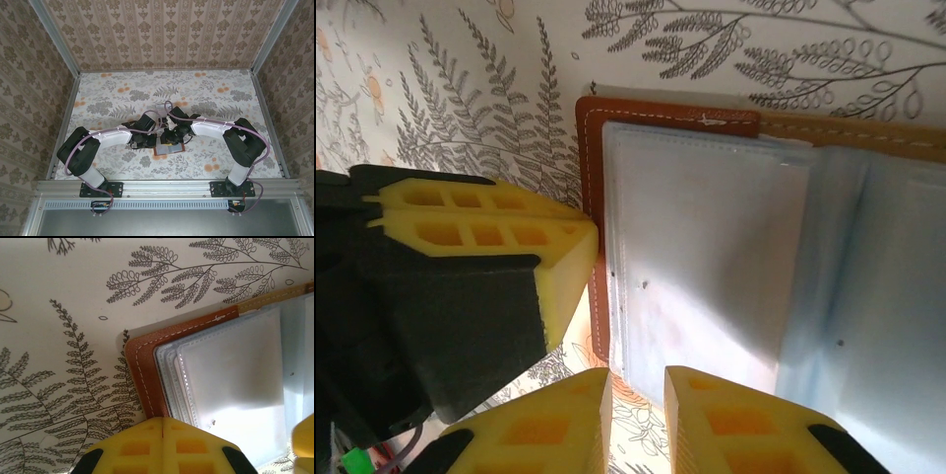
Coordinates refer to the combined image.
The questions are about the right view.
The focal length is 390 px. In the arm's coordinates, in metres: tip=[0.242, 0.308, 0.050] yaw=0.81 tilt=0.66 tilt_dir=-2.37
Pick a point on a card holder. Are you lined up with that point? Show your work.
Card holder: at (690, 116)
Where the gripper would land if lowered straight down: (699, 322)
Offset right in the image ≈ -0.009 m
Offset up in the image ≈ 0.058 m
Image right, in the arm's axes = (cos(yaw), sin(yaw)) = (cos(0.81), sin(0.81)) = (0.689, 0.724)
Image up, in the arm's axes = (-sin(yaw), cos(yaw)) = (-0.724, 0.689)
Move = offset right * image right + offset up * image up = -0.009 * (0.689, 0.724) + 0.058 * (-0.724, 0.689) = (-0.048, 0.033) m
New position = tip + move = (0.242, 0.308) + (-0.048, 0.033) = (0.194, 0.341) m
Distance to move = sqrt((-0.048)^2 + 0.033^2) = 0.058 m
Lined up (within 0.02 m)? 0.058 >= 0.02, so no
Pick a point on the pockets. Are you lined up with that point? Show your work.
Pockets: at (710, 266)
Where the gripper would land if lowered straight down: (699, 322)
Offset right in the image ≈ 0.003 m
Offset up in the image ≈ 0.019 m
Image right, in the arm's axes = (cos(yaw), sin(yaw)) = (cos(0.81), sin(0.81)) = (0.689, 0.724)
Image up, in the arm's axes = (-sin(yaw), cos(yaw)) = (-0.724, 0.689)
Move = offset right * image right + offset up * image up = 0.003 * (0.689, 0.724) + 0.019 * (-0.724, 0.689) = (-0.012, 0.015) m
New position = tip + move = (0.242, 0.308) + (-0.012, 0.015) = (0.230, 0.323) m
Distance to move = sqrt((-0.012)^2 + 0.015^2) = 0.019 m
Lined up (within 0.02 m)? 0.019 < 0.02, so yes
